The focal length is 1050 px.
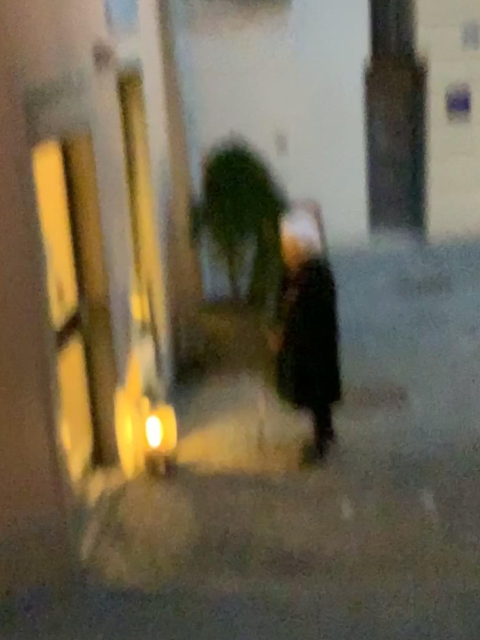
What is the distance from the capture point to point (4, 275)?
4477mm

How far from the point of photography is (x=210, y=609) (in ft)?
11.1

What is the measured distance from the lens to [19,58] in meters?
4.75

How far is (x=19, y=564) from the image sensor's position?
448 centimetres

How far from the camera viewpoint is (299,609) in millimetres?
3359
